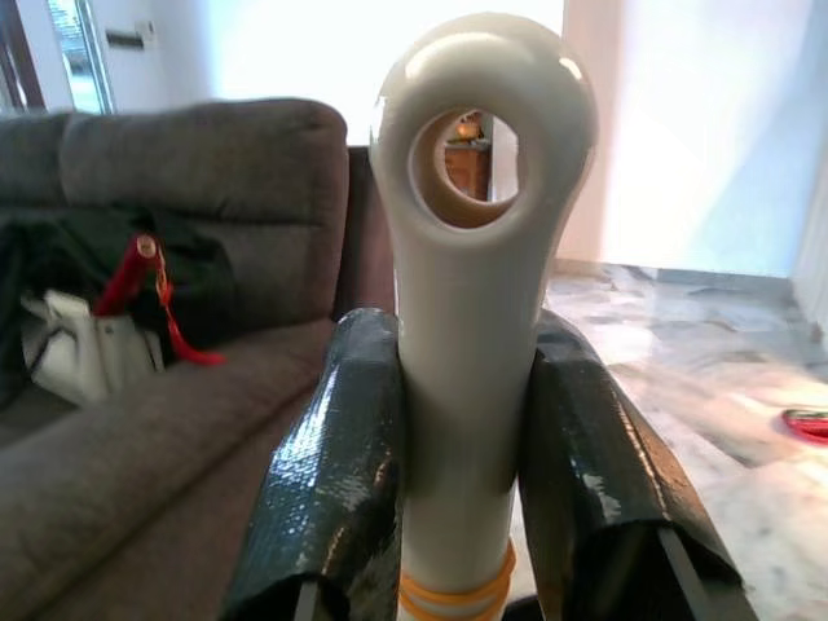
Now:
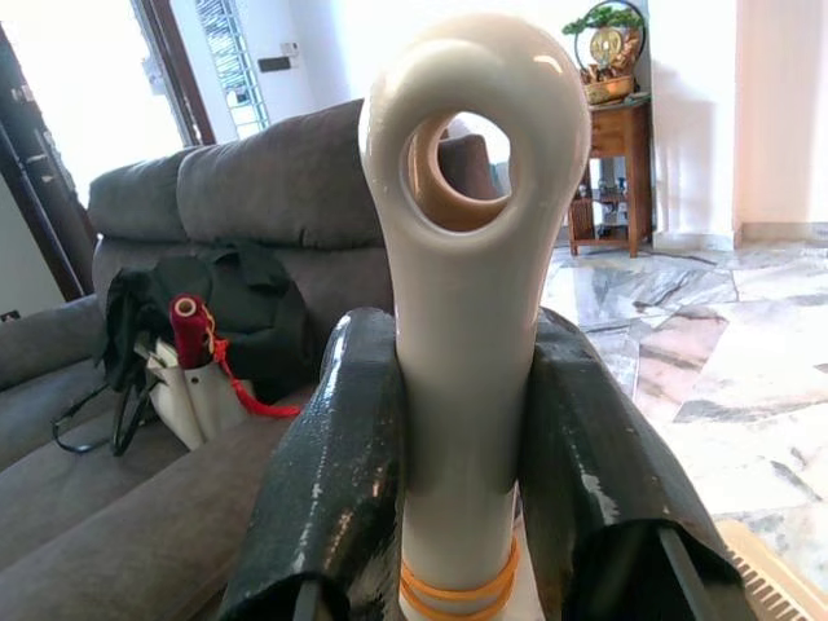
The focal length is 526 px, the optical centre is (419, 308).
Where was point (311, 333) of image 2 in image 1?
[238, 293]
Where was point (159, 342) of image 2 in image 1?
[53, 295]
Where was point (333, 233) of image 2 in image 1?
[257, 208]
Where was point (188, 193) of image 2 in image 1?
[79, 154]
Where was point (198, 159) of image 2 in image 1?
[96, 124]
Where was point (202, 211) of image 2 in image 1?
[98, 174]
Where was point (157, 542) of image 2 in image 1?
[110, 456]
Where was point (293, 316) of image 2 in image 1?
[220, 276]
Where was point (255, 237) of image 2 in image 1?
[166, 205]
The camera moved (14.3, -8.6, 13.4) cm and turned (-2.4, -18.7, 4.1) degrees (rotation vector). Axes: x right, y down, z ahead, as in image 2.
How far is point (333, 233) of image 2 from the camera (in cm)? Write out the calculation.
Match in image 1: (257, 208)
Lens distortion: small
With the camera's turn undone = (257, 208) rotated by (2.4, 18.7, -4.1) degrees = (426, 195)
Disparity in x = 426 - 333 = 93 px
Pixels from centre = 426 - 419 = 7 px
Depth = (focal length × move right - pixels from centre × move ahead) / disparity = (526 × 14.3 - 7 × 13.4) / 93 = (7521.8 - 93.8) / 93 = 7428 / 93 = 79.9 cm
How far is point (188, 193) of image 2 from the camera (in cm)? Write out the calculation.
Match in image 1: (79, 154)
Lens distortion: small
With the camera's turn undone = (79, 154) rotated by (2.4, 18.7, -4.1) degrees = (275, 169)
Disparity in x = 275 - 188 = 87 px
Pixels from centre = 275 - 419 = -144 px
Depth = (focal length × move right - pixels from centre × move ahead) / disparity = (526 × 14.3 - (-144) × 13.4) / 87 = (7521.8 - (-1929.6)) / 87 = 9451.4 / 87 = 108.6 cm
